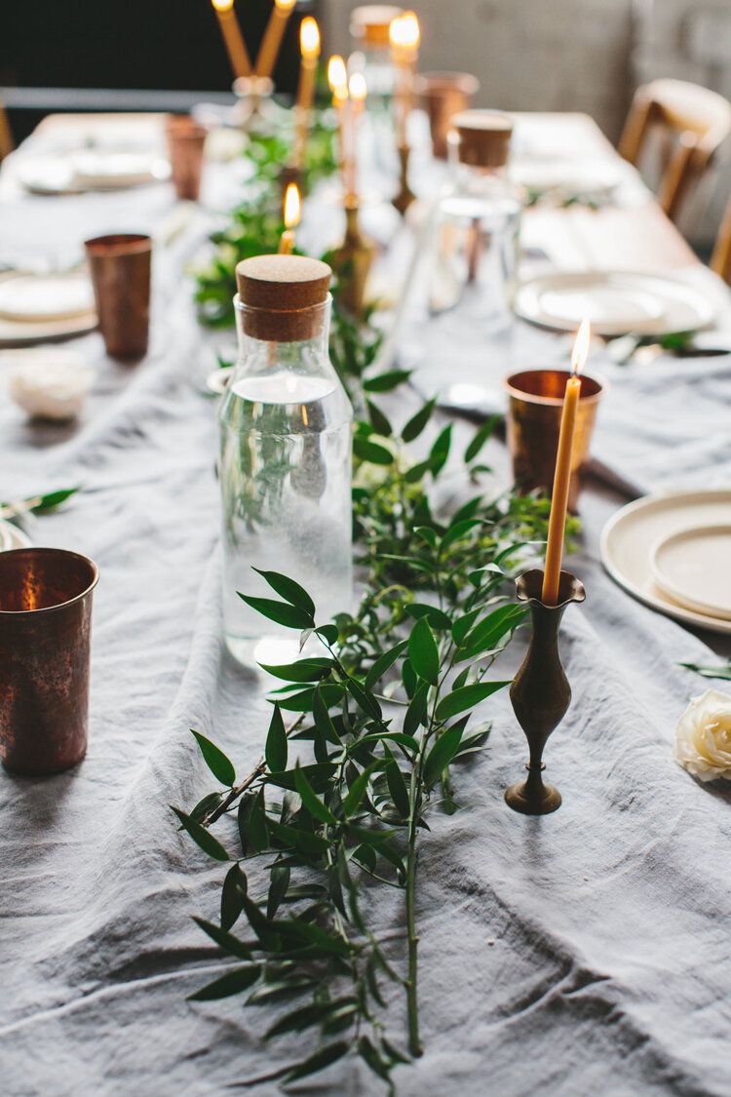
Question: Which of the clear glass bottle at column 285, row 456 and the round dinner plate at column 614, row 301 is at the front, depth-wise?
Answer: clear glass bottle

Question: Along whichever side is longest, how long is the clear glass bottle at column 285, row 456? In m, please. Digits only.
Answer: 0.278

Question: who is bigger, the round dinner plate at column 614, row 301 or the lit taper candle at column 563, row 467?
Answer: round dinner plate

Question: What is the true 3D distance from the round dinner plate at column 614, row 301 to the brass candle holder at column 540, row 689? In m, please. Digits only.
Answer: 1.008

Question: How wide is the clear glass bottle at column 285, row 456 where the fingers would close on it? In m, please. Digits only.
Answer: 0.086

